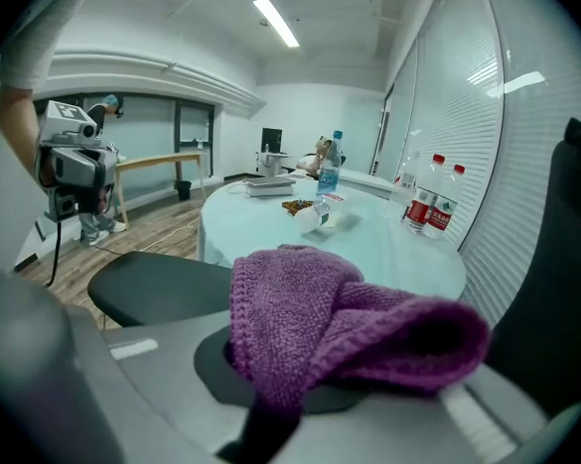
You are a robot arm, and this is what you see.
Query: Distance from camera to the surface at (269, 96): does it exceed 5.9 metres? Return a boolean.
Result: False
Query: Depth to the surface at (380, 232), please. Round it.
Result: 0.3 metres.
Query: depth check: the surface at (408, 200) beyond the surface at (370, 105)? Return a boolean.
Result: False
Query: Compute the depth of the surface at (186, 130) in camera coordinates. Round it.
Result: 2.4 metres.
Query: Give me the difference in range between the surface at (224, 162) and the surface at (375, 152), the first being farther. Round it.
Result: 0.7 metres.
Query: What's the distance between the surface at (380, 232) and the surface at (224, 162)? Round it.
Result: 4.0 metres.
